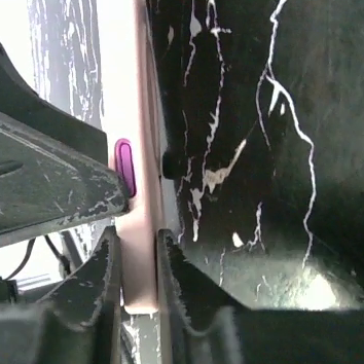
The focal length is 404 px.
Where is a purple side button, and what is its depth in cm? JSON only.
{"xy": [125, 167], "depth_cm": 12.8}
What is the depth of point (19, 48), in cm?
56.3
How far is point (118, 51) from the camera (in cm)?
12.5
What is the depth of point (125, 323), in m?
0.328
